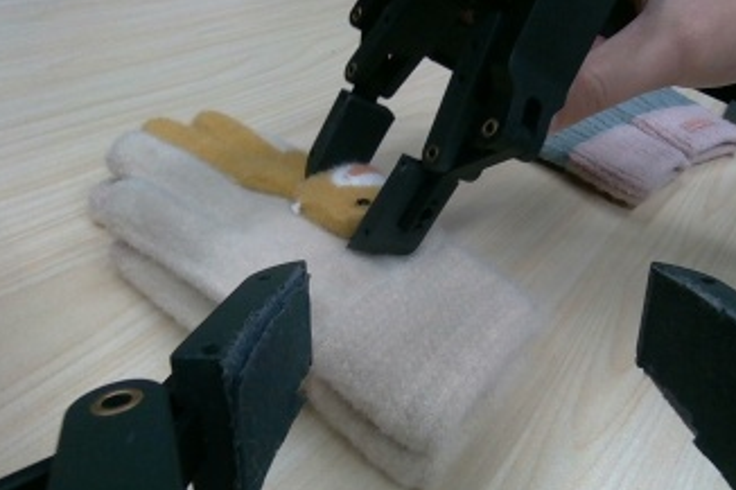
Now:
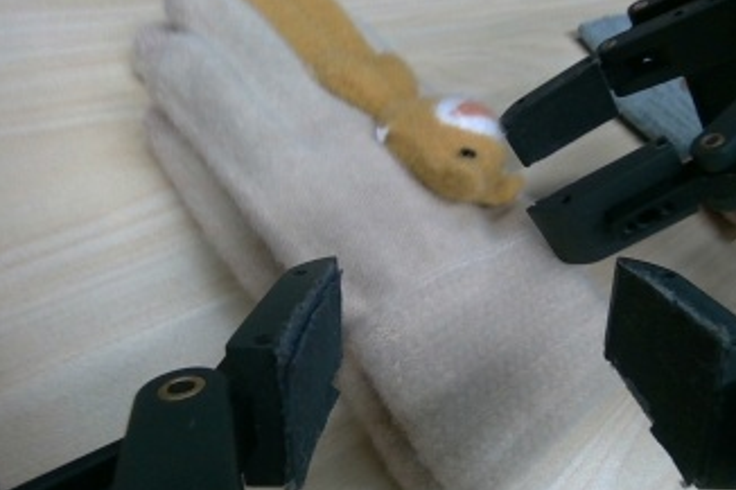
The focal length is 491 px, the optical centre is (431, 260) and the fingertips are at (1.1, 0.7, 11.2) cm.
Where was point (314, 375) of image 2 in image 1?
[272, 386]
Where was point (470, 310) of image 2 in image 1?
[394, 311]
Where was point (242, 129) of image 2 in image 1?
[187, 232]
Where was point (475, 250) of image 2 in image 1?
[390, 269]
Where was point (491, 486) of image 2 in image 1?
[442, 434]
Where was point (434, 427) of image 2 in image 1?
[385, 401]
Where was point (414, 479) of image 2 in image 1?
[388, 455]
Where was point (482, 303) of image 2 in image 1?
[402, 304]
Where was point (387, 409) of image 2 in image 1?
[348, 403]
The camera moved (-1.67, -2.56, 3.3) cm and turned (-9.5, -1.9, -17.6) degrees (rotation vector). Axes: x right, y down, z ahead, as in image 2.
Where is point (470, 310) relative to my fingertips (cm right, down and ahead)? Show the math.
Match in image 1: (394, 311)
Lens distortion: small
With the camera's turn undone = (394, 311) rotated by (9.5, 1.9, 17.6) degrees = (409, 220)
Parallax in y = 220 − 310 = -90 px
Pixels from centre = 220 − 260 = -40 px
Depth = (focal length × move down − pixels from centre × move ahead) ÷ parallax = (491 × (-2.56) − (-40) × 3.3) ÷ (-90) = (-1256.96 − (-132)) ÷ (-90) = -1124.96 ÷ (-90) = 12.5 cm
Right of the camera = (x − centre x) × depth ÷ focal length = (470 − 431) × 12.5 ÷ 491 = 1.0 cm
Down from the camera = (y − centre y) × depth ÷ focal length = (310 − 260) × 12.5 ÷ 491 = 1.3 cm
Offset = (right, down, depth) − fingertips = (1.0, 1.3, 12.5) − (1.1, 0.7, 11.2) = (-0.1, 0.6, 1.3) cm
Would closing now pinch that exact spot? maybe
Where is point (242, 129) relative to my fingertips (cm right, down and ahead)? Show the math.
Match in image 1: (187, 232)
Lens distortion: small
With the camera's turn undone = (187, 232) rotated by (9.5, 1.9, 17.6) degrees = (231, 79)
Parallax in y = 79 − 129 = -50 px
Pixels from centre = 79 − 260 = -181 px
Depth = (focal length × move down − pixels from centre × move ahead) ÷ parallax = (491 × (-2.56) − (-181) × 3.3) ÷ (-50) = (-1256.96 − (-597.3)) ÷ (-50) = -659.66 ÷ (-50) = 13.2 cm
Right of the camera = (x − centre x) × depth ÷ focal length = (242 − 431) × 13.2 ÷ 491 = -5.1 cm
Down from the camera = (y − centre y) × depth ÷ focal length = (129 − 260) × 13.2 ÷ 491 = -3.5 cm
Offset = (right, down, depth) − fingertips = (-5.1, -3.5, 13.2) − (1.1, 0.7, 11.2) = (-6.2, -4.2, 2.0) cm
Would closing now pinch that exact spot? no
